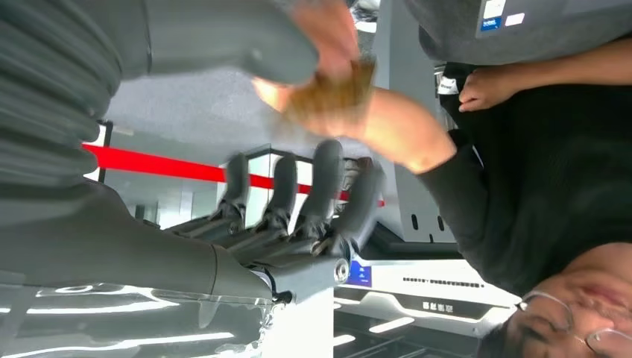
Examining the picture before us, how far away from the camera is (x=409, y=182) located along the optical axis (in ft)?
3.249

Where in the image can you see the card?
(332, 92)
